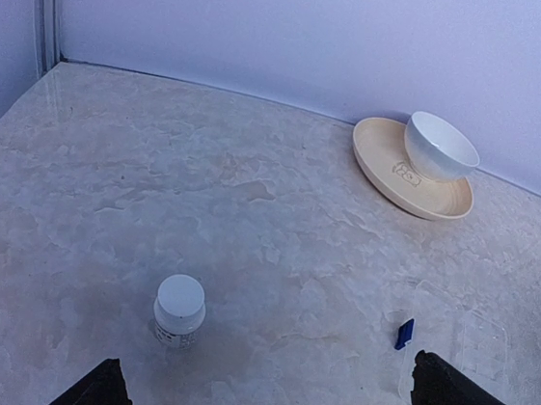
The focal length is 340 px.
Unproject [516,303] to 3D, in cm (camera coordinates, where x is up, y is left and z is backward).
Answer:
(-13.0, -32.3, -35.2)

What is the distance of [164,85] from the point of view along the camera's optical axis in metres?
0.451

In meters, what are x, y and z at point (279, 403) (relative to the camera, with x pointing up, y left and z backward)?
(-0.144, -0.007, -0.215)

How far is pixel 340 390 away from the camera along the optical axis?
23.3 centimetres

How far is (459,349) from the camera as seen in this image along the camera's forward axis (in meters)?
0.284

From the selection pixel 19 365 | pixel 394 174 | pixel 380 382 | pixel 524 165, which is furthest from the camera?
pixel 524 165

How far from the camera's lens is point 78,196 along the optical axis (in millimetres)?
285

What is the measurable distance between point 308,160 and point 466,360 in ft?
0.958

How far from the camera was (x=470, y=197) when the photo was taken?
0.433m

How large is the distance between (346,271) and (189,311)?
17.5 centimetres

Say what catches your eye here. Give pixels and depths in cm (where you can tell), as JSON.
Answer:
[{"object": "clear pill box", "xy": [481, 337]}, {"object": "small white capped bottle", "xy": [179, 309], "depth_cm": 18.6}]

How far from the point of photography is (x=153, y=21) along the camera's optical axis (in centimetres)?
43.3

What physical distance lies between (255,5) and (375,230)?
1.108ft

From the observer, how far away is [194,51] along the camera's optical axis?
1.543 ft

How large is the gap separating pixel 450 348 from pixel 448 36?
0.430m

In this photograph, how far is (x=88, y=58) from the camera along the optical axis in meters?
0.470

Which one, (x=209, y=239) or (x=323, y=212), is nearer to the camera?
(x=209, y=239)

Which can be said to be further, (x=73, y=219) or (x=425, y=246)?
(x=425, y=246)
